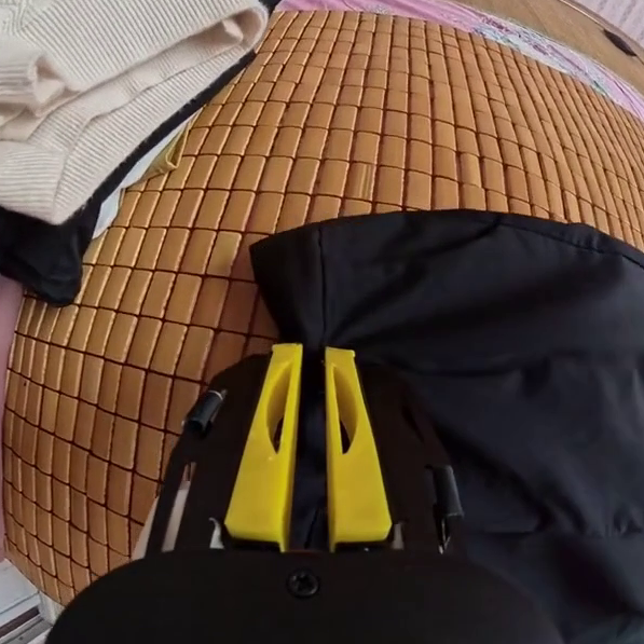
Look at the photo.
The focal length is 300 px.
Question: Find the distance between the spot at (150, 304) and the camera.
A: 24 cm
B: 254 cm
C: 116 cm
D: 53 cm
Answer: A

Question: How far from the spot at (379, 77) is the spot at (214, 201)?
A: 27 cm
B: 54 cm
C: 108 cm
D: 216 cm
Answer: A

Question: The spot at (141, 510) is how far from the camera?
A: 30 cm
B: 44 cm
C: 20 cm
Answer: C

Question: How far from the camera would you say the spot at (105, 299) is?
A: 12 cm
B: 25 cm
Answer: B

